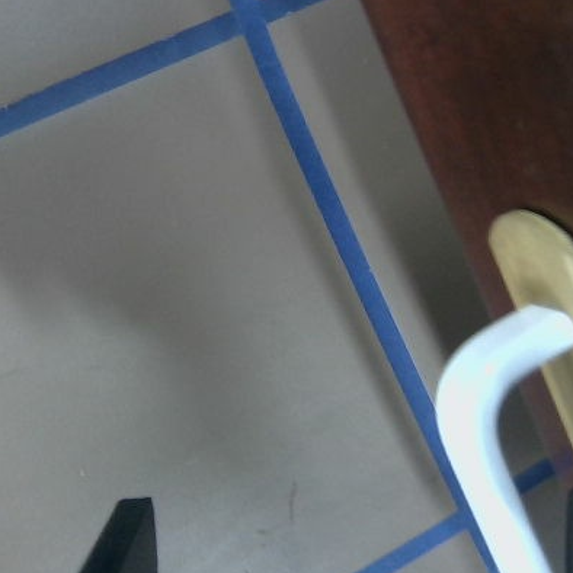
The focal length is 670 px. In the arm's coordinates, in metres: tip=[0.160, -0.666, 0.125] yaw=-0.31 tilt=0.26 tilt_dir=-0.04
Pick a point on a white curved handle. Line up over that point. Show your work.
White curved handle: at (514, 345)
Spot straight below the gripper: (261, 393)
Offset right in the picture ~ 0.025 m
Offset up in the picture ~ 0.042 m
Picture right, in the arm's axes = (cos(yaw), sin(yaw)) = (cos(-0.31), sin(-0.31)) = (0.952, -0.305)
Picture up, in the arm's axes = (-sin(yaw), cos(yaw)) = (0.305, 0.952)
Move = offset right * picture right + offset up * picture up = 0.025 * (0.952, -0.305) + 0.042 * (0.305, 0.952) = (0.037, 0.032) m
Target = tip + move = (0.160, -0.666) + (0.037, 0.032) = (0.197, -0.634) m
Distance to move = sqrt(0.037**2 + 0.032**2) = 0.049 m
Already lined up (within 0.02 m)? 0.049 >= 0.02, so no
